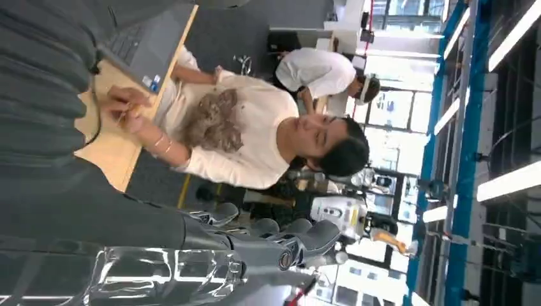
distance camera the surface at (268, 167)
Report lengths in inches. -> Close to 36.1 inches.
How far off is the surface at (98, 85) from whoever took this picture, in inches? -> 21.1 inches, roughly.
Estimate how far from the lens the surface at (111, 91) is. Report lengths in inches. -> The surface at (111, 91) sits about 22.1 inches away.
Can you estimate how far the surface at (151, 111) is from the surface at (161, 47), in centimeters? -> roughly 15.5 centimeters
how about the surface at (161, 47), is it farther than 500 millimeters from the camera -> Yes
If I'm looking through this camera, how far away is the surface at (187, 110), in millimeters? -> Roughly 958 millimeters.
